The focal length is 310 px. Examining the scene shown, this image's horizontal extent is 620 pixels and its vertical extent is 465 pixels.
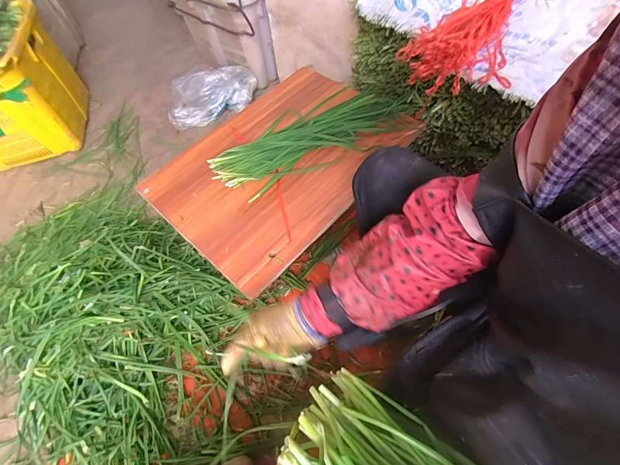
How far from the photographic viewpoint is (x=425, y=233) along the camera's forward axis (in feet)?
1.090

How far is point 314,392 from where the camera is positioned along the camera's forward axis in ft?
1.149

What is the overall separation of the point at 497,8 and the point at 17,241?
5.171 ft

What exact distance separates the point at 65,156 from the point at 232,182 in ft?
3.625

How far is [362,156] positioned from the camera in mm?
677

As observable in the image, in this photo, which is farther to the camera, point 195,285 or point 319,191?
point 195,285

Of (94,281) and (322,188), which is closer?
(322,188)

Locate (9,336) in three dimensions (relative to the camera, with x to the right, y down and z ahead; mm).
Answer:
(-850, 296, 868)

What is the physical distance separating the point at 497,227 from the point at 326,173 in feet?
1.383

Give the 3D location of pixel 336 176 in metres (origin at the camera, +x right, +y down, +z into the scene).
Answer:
(0.056, -0.119, 0.655)

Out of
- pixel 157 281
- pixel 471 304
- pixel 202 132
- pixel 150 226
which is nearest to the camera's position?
pixel 471 304

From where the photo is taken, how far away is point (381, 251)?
0.379 metres

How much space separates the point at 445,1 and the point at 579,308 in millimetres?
761

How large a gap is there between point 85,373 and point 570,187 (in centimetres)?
90.5

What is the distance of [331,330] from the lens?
1.338 feet

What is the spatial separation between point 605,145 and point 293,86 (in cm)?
78.0

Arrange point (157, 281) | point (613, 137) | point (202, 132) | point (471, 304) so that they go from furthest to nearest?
point (202, 132), point (157, 281), point (471, 304), point (613, 137)

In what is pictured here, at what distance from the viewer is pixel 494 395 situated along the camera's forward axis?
1.141 feet

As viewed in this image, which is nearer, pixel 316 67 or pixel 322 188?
pixel 322 188

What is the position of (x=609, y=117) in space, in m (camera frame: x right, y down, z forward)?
(0.175, -0.067, 0.179)

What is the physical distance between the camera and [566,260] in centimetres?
21.1

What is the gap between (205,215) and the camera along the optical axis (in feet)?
2.050

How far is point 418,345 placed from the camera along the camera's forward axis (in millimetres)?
471
